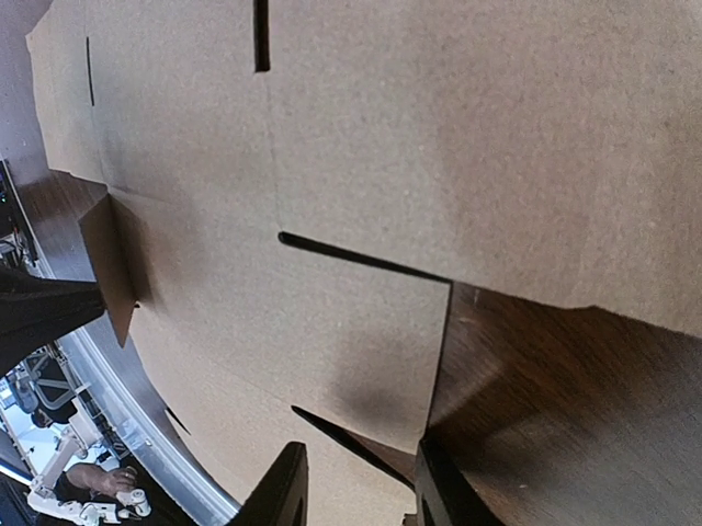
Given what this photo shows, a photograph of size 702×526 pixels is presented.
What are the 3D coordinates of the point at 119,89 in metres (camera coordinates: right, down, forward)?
(-0.086, -0.062, 0.106)

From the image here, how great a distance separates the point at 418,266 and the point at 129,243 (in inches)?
5.40

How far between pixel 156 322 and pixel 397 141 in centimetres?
15.7

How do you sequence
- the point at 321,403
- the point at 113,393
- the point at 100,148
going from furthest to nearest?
the point at 113,393 → the point at 100,148 → the point at 321,403

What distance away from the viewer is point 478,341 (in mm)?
72

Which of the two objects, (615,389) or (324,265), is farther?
(324,265)

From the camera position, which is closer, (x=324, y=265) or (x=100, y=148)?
(x=324, y=265)

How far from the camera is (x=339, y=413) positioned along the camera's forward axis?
109mm

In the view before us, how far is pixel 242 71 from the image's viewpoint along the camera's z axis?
0.073 metres

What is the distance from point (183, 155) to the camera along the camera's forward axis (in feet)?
0.319

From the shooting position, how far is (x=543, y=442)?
0.234ft

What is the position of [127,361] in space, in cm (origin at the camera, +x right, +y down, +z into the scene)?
(-17.9, 7.9, 24.7)

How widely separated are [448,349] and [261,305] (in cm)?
5.5

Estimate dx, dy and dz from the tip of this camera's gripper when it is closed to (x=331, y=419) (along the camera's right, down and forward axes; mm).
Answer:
(-10, -4, 20)

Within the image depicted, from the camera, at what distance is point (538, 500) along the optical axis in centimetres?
7.9

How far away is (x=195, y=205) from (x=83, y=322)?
0.199 feet

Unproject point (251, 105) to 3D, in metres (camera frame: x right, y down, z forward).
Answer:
(-0.023, -0.035, 0.076)

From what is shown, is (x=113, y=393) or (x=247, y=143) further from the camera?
(x=113, y=393)

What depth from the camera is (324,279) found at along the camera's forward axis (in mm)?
86

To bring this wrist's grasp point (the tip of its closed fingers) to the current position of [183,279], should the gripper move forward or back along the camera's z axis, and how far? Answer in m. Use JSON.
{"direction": "forward", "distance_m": 0.035}

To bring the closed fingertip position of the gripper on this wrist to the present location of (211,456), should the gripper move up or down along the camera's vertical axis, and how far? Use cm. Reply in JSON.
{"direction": "down", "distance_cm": 8.2}

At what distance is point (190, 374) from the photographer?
6.51 inches

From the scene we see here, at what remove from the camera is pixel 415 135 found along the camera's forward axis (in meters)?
0.059

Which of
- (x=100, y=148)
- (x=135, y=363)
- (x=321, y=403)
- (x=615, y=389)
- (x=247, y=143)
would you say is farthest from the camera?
(x=135, y=363)

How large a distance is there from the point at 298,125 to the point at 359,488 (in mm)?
126

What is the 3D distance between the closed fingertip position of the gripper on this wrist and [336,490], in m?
0.061

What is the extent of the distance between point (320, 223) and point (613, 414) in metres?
0.075
